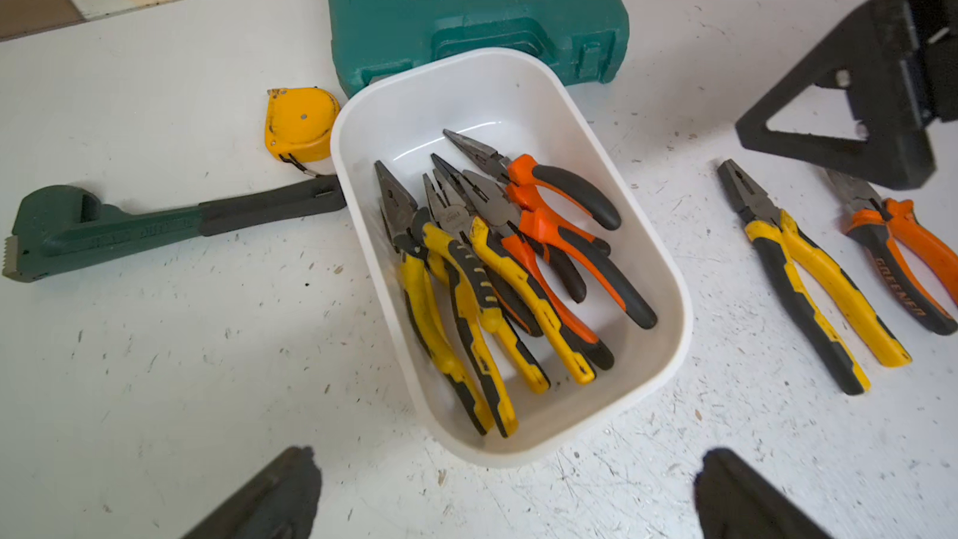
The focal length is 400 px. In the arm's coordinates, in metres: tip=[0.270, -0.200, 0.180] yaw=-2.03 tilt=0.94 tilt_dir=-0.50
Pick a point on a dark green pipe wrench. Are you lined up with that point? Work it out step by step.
Dark green pipe wrench: pixel (72, 232)
Where the gripper would land if it went straight down: (493, 460)
Error right in the picture ≈ -0.291 m
Error up in the picture ≈ 0.130 m
Picture right, in the arm's axes = (cos(yaw), sin(yaw)) = (cos(-2.03), sin(-2.03)) = (-0.443, -0.896)
Picture up, in the arm's axes = (-sin(yaw), cos(yaw)) = (0.896, -0.443)
Move = error right · picture right + error up · picture up = -0.291 · (-0.443, -0.896) + 0.130 · (0.896, -0.443) = (0.245, 0.203) m
Goal = tip + move = (0.270, -0.200) + (0.245, 0.203) = (0.515, 0.003) m
Length of the move = √(0.245² + 0.203²) = 0.318 m
Lined up (within 0.02 m)? 0.318 ≥ 0.02, so no
